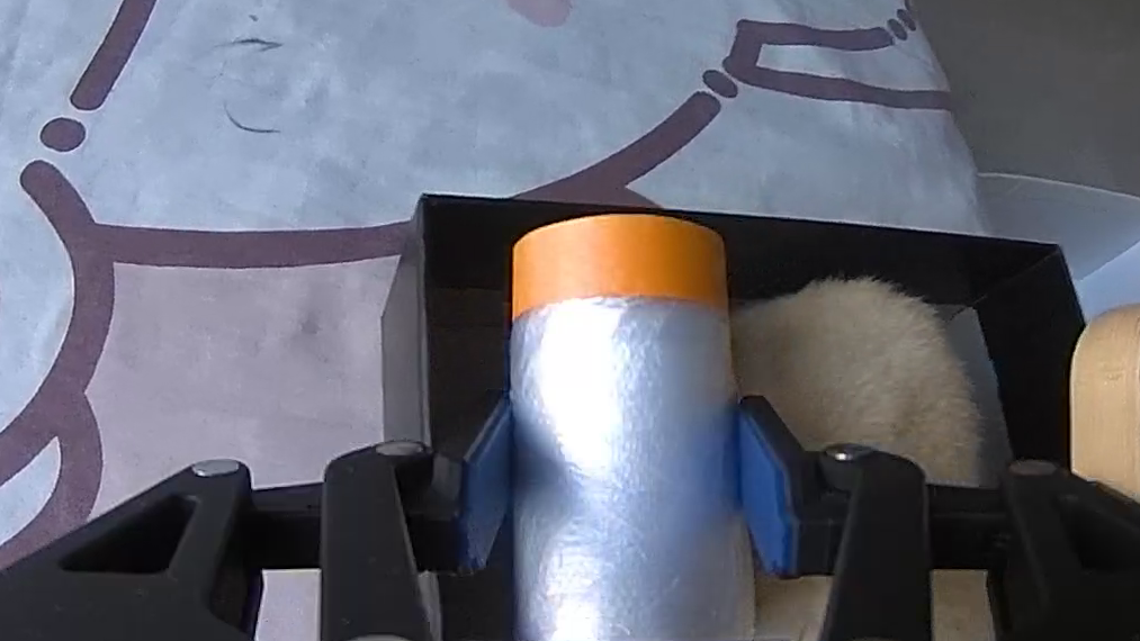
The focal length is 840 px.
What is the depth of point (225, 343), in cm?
20.7
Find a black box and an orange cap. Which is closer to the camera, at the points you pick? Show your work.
Black box: at (456, 294), depth ≈ 21.1 cm
Orange cap: at (593, 253), depth ≈ 14.6 cm
Depths: 14.6 < 21.1
Answer: orange cap
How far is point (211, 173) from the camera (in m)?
0.228
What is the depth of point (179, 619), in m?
0.060
